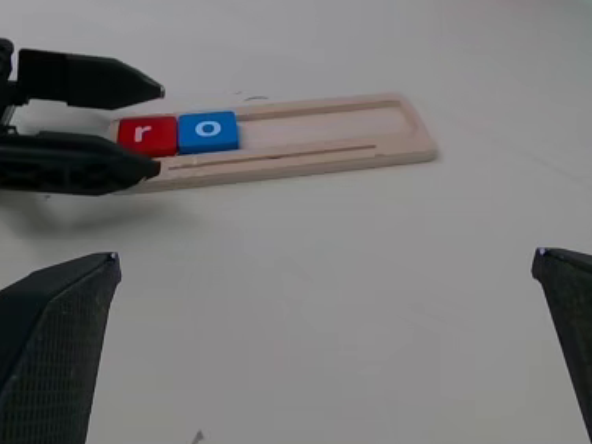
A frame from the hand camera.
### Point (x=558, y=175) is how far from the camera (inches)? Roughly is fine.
12

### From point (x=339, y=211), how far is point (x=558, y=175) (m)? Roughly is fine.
0.11

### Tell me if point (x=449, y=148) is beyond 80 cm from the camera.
no

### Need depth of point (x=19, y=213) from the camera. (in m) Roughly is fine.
0.28

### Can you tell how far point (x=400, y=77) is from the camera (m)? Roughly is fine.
0.39

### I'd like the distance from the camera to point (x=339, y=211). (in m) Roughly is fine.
0.29

